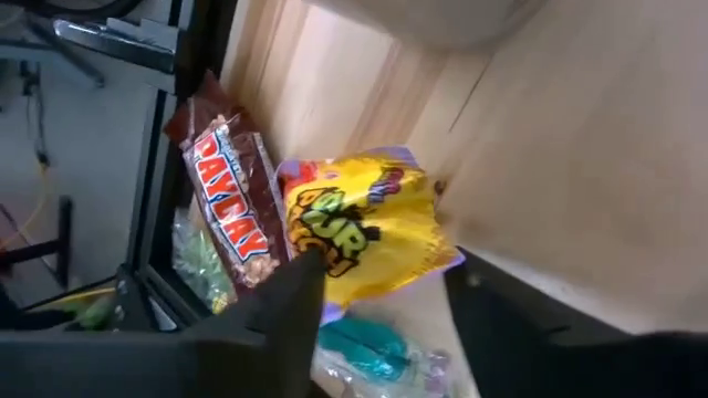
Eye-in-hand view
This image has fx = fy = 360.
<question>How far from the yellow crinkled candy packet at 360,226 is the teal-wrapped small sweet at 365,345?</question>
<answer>Approximately 69 millimeters</answer>
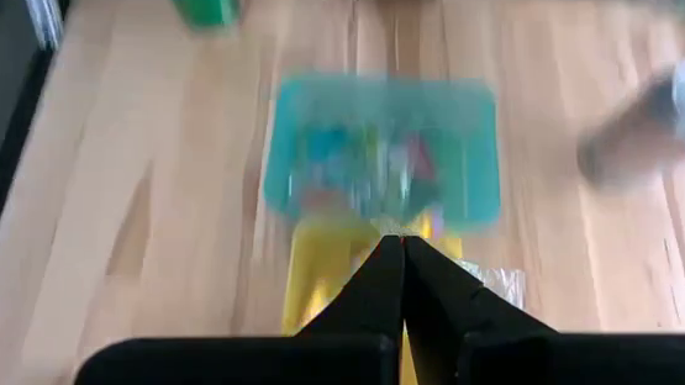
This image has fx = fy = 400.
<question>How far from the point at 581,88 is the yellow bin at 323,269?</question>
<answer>Approximately 338 millimeters</answer>
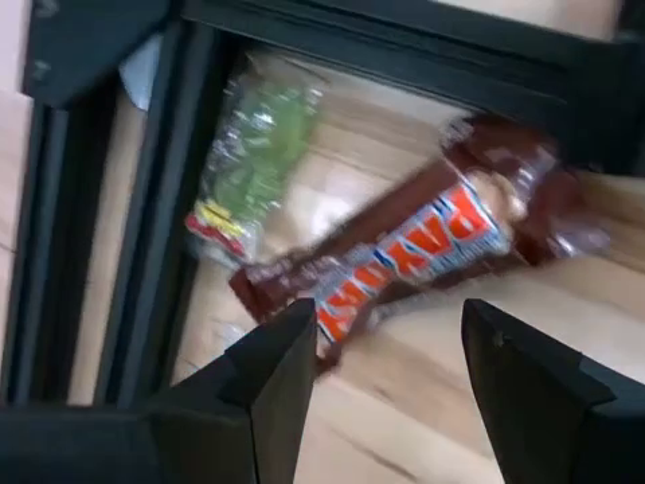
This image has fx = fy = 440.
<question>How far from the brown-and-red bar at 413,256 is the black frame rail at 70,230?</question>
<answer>Approximately 139 millimeters</answer>
